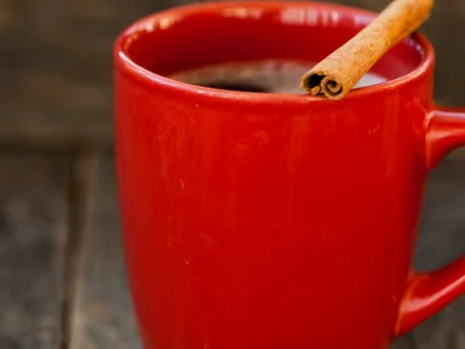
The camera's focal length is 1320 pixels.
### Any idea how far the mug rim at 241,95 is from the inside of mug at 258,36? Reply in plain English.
Roughly 7.6 cm in a straight line.

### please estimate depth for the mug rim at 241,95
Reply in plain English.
The camera is 32.0 cm from the mug rim at 241,95.

